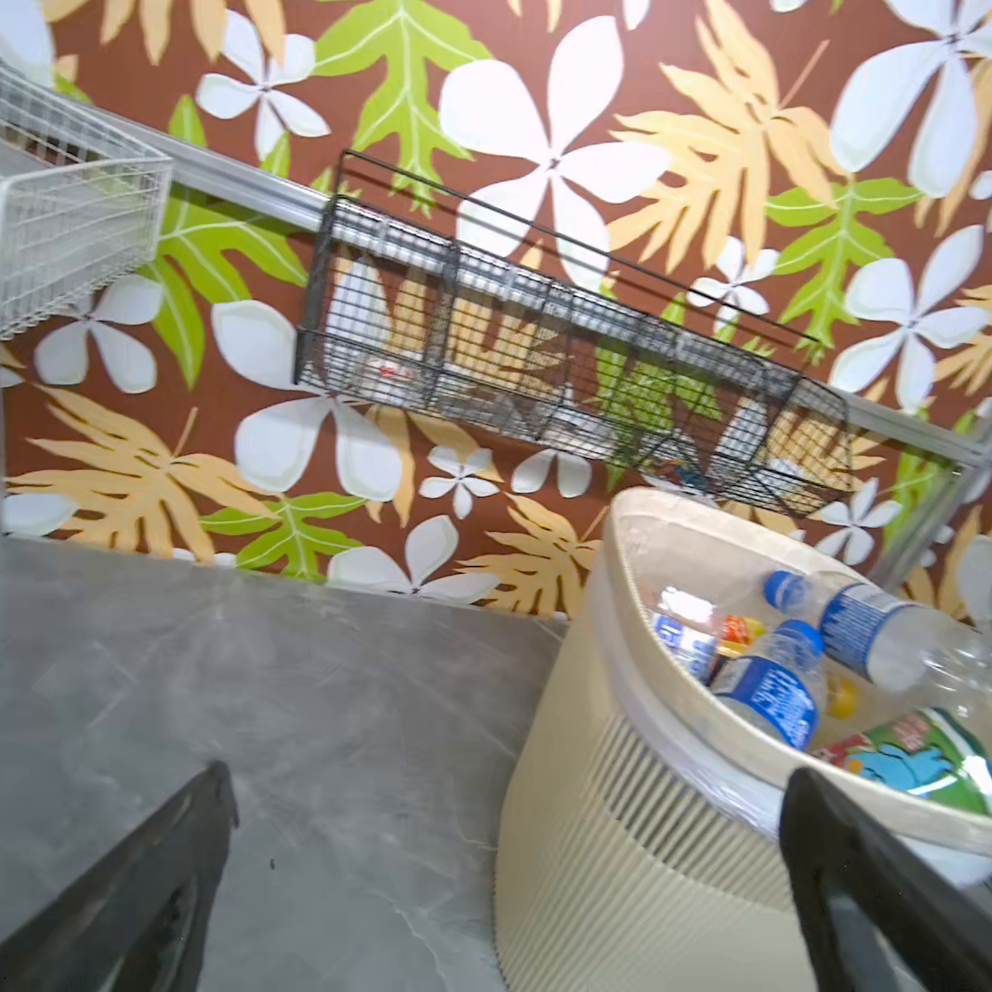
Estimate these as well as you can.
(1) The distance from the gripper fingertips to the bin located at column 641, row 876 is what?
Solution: 10 inches
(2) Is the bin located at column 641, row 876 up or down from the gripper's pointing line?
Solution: down
